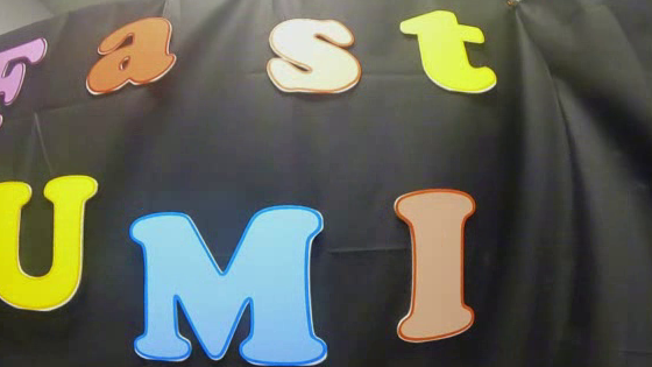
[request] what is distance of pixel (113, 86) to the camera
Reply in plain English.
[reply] 673 mm or so.
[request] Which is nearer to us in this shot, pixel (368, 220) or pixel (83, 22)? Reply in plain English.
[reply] Pixel (368, 220), by the look of it.
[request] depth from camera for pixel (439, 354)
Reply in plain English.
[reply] I'd say 576 mm.
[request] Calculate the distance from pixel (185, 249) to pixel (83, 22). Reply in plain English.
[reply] roughly 749 mm
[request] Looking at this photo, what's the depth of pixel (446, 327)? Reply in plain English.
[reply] Approximately 585 mm.
